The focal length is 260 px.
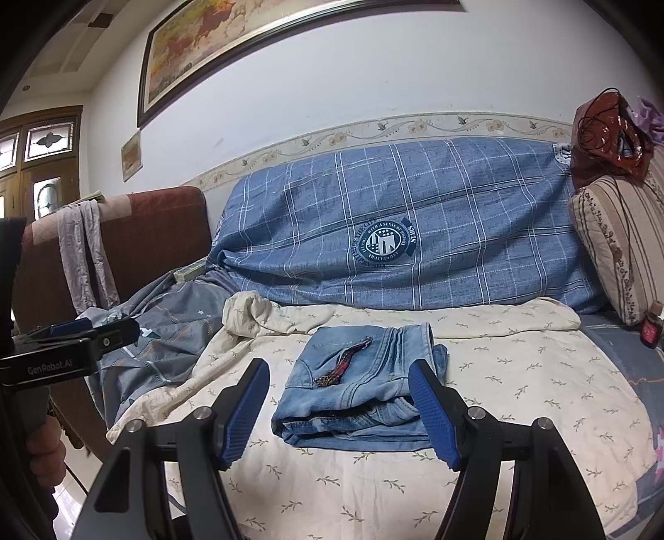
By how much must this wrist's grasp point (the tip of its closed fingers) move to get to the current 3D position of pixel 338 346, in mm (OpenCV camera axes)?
(1, 46, 256)

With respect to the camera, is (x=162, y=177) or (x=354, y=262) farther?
(x=162, y=177)

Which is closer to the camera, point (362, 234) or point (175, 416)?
point (175, 416)

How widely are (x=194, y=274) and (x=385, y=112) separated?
85.2 cm

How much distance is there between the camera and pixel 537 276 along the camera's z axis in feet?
1.45

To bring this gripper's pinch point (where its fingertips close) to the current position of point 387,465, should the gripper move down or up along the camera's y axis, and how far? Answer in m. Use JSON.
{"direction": "down", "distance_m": 0.150}

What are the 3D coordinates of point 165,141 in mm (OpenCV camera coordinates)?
(-987, -869, 1025)

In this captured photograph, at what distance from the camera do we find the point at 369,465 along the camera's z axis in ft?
0.76

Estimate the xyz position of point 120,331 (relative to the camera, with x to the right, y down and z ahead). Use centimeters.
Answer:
(-14.8, 2.7, 12.6)

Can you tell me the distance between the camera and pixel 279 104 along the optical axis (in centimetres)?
82.0

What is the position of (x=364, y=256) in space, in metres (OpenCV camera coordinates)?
(0.062, -0.083, 0.578)

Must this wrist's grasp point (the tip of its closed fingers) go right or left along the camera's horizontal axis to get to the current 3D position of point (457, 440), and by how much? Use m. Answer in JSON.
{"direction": "right", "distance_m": 0.039}

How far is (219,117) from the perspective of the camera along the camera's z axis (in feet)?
2.96

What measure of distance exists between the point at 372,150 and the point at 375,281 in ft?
1.21

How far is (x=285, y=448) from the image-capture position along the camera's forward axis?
10.63 inches

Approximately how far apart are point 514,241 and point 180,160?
1.50 meters

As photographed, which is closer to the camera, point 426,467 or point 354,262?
point 426,467

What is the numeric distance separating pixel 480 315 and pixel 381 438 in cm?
33.6

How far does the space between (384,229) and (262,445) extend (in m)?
0.52

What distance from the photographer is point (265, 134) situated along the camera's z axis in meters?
0.89

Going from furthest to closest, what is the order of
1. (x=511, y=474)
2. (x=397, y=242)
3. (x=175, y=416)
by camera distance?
(x=397, y=242), (x=175, y=416), (x=511, y=474)

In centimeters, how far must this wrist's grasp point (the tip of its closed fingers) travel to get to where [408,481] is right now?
18.8

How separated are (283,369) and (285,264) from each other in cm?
28.7

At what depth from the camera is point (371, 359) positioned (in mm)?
336

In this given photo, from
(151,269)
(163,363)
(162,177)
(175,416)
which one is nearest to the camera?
(175,416)

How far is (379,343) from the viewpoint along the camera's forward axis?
363 mm

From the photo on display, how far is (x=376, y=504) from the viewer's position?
0.19 metres
